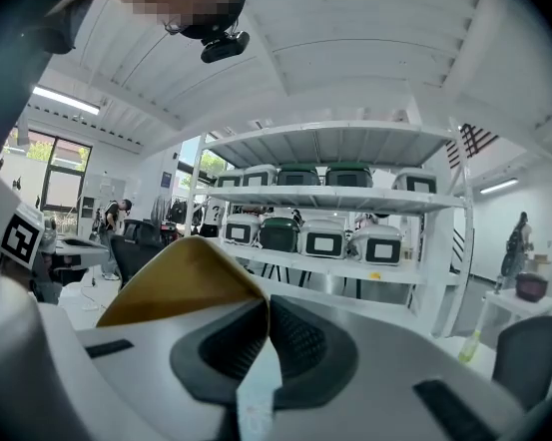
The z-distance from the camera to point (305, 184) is 99.7 centimeters.
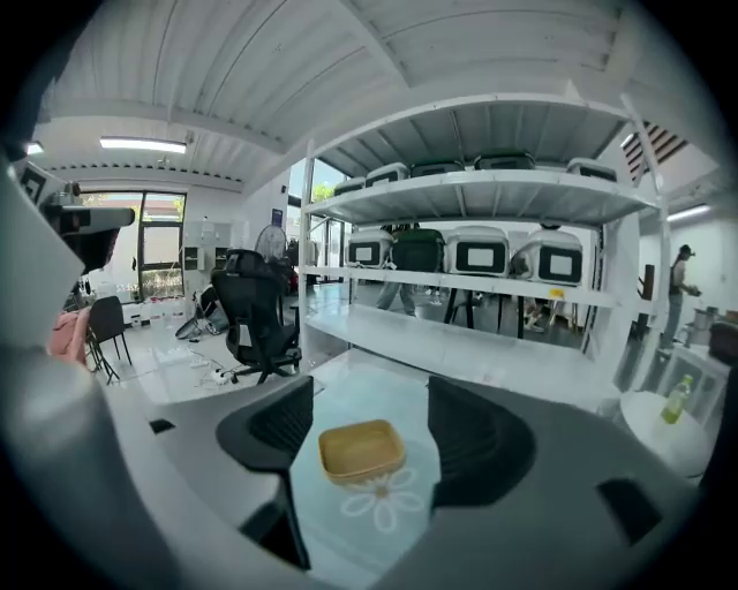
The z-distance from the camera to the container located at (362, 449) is 31.3 centimeters.
